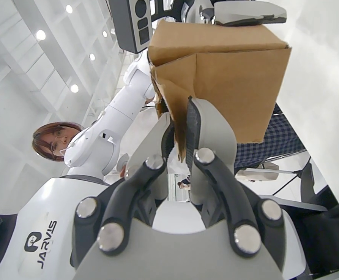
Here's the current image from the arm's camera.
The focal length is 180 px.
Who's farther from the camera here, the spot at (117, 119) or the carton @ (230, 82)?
The spot at (117, 119).

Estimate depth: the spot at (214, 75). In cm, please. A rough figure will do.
12 cm.

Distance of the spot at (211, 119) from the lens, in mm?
99 mm.

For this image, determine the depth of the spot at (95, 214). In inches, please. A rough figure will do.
3 in.

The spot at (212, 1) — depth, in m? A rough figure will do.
0.16 m.

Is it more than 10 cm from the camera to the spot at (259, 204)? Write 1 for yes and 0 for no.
0

